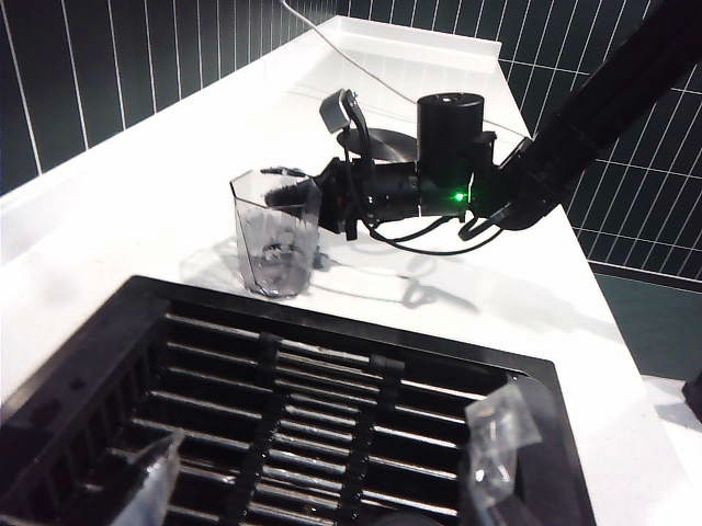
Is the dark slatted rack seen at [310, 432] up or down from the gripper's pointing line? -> It's down.
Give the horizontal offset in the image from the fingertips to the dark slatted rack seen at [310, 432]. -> About 3.6 cm left, I think.
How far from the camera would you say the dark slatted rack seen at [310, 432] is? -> Roughly 42.9 cm.
